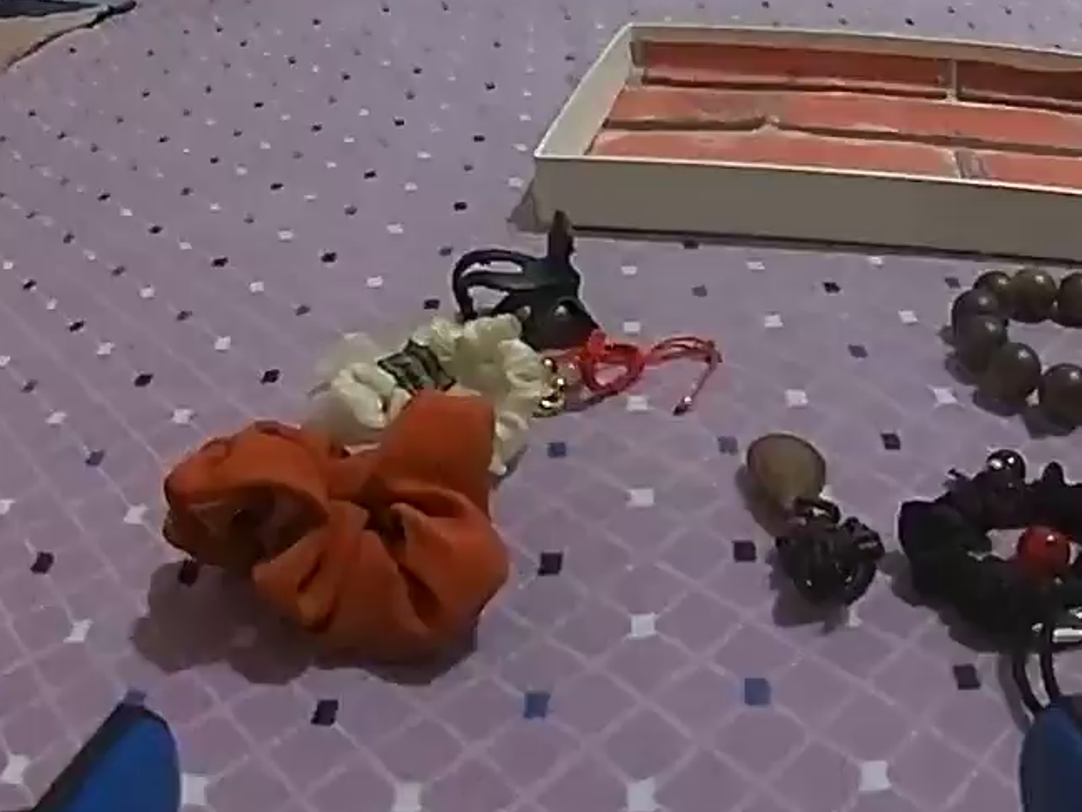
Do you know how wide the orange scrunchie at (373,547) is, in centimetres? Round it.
6 cm
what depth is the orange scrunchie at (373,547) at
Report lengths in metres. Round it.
0.25 m
